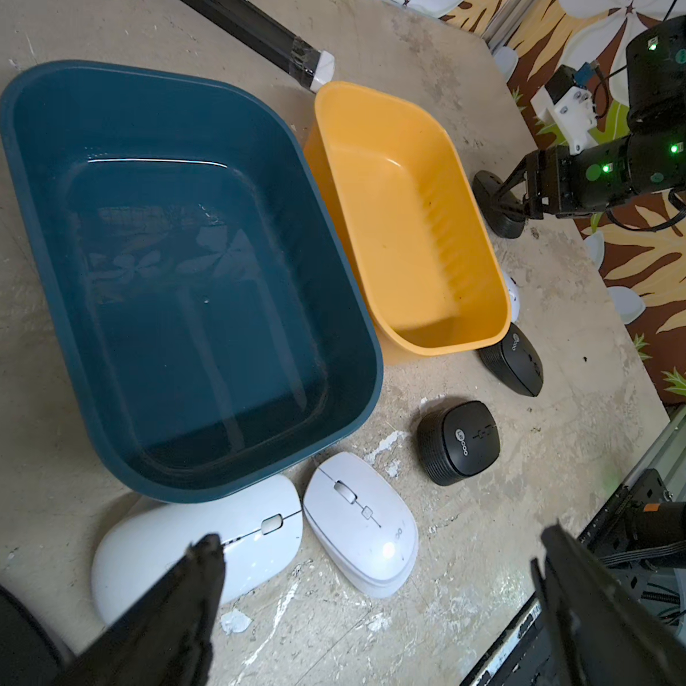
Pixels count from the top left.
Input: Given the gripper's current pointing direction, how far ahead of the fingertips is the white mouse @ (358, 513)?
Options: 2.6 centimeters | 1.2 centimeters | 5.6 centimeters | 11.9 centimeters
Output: 11.9 centimeters
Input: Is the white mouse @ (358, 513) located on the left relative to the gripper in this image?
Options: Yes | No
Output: Yes
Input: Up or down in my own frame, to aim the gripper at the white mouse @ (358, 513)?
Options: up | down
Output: down
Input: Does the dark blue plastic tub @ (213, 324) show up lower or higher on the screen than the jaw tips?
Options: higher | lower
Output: higher
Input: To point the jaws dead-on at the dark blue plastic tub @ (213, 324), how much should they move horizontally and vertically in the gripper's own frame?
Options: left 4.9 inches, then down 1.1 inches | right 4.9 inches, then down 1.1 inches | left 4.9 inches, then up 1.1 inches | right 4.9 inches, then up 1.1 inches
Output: left 4.9 inches, then down 1.1 inches
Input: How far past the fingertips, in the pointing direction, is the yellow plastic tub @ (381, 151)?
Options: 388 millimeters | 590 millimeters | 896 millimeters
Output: 388 millimeters
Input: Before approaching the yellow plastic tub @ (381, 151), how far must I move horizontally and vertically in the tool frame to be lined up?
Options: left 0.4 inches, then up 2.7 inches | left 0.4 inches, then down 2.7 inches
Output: left 0.4 inches, then up 2.7 inches
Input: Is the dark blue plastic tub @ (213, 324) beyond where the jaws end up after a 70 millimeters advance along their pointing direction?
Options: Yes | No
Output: Yes
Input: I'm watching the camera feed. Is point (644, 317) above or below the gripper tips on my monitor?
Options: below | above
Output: above
